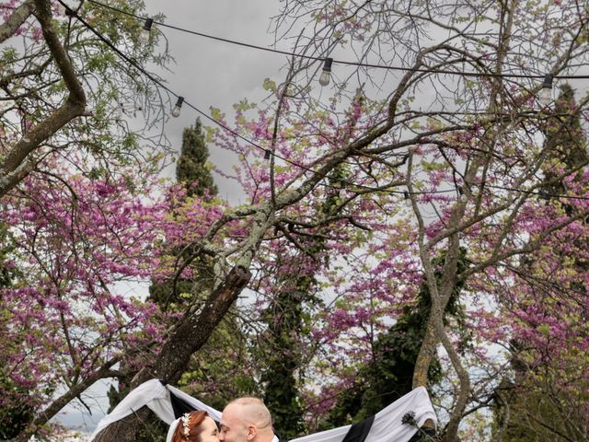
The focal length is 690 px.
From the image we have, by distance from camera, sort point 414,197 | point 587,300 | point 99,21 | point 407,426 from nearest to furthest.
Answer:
1. point 407,426
2. point 99,21
3. point 414,197
4. point 587,300

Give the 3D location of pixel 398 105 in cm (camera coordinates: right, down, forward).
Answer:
(115, -128, 770)

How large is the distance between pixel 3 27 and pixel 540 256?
8.60 meters

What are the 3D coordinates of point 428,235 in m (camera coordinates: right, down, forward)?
(2.15, 0.23, 11.12)

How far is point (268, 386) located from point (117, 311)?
287 cm

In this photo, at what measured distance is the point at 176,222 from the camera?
38.3ft

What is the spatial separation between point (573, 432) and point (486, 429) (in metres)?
5.72

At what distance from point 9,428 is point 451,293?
22.4ft

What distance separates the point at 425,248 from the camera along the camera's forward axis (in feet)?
25.3

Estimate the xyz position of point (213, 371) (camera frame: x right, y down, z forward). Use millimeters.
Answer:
(-1191, 2225, 10242)

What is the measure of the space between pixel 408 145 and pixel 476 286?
4034mm

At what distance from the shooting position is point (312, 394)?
495 inches

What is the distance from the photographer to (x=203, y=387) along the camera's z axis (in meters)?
9.49

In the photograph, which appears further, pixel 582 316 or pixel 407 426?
pixel 582 316

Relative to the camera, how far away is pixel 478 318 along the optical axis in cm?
1215

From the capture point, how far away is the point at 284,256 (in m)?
10.3

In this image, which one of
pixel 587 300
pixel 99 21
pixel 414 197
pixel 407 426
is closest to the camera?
pixel 407 426

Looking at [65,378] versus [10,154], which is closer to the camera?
[10,154]

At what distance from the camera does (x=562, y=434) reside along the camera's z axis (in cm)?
1014

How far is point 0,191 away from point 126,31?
224 cm

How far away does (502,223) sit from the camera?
9.54 metres

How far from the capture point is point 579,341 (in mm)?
10523

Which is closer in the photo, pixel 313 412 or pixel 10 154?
pixel 10 154
